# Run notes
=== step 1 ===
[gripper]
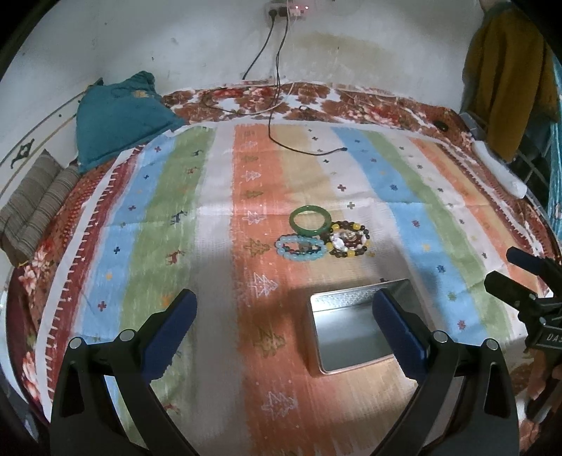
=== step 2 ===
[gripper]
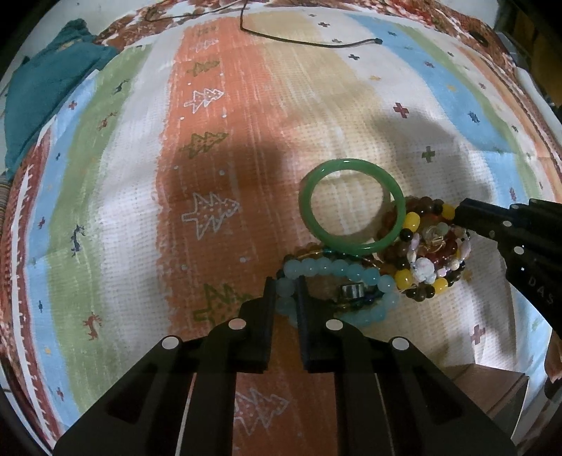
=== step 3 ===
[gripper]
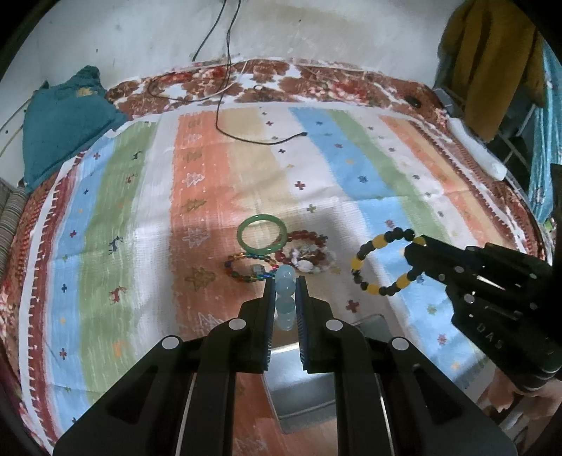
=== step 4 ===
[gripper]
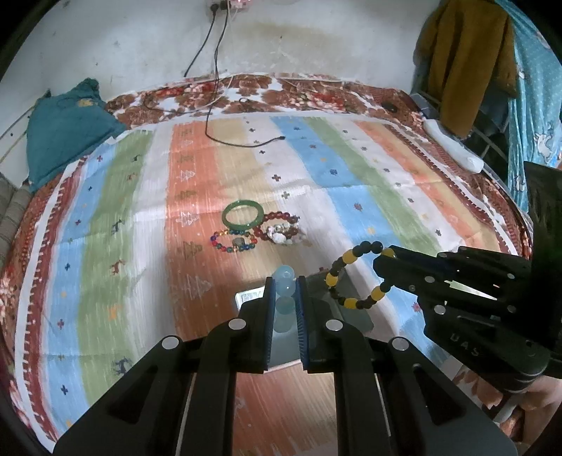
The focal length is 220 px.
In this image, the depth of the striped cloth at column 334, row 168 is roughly 50 centimeters.
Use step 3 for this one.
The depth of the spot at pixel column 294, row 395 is 20 centimeters.
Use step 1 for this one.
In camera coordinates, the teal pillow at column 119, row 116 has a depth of 51 centimeters.
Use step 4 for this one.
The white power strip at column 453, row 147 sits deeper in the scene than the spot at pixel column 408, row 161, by 12 centimeters.
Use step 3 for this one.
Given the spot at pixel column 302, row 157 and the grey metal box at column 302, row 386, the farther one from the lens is the spot at pixel column 302, row 157.
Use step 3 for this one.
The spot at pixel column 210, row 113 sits 50 centimeters from the camera.
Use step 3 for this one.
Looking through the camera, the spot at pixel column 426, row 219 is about 39 centimeters away.
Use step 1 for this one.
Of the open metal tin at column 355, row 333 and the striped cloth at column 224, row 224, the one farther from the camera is the striped cloth.
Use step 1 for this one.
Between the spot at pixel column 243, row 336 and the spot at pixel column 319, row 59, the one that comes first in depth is the spot at pixel column 243, row 336.
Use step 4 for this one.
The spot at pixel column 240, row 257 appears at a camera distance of 32 centimeters.
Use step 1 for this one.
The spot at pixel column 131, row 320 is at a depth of 23 centimeters.
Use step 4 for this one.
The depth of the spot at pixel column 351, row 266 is 33 centimeters.
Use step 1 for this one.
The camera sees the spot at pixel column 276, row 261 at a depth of 32 centimeters.
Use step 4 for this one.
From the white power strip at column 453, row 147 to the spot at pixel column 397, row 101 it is 40 centimeters.
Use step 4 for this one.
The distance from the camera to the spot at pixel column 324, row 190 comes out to 44 centimeters.
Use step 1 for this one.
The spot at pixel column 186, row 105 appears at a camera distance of 70 centimeters.
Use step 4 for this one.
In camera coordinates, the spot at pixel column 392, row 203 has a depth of 46 centimeters.
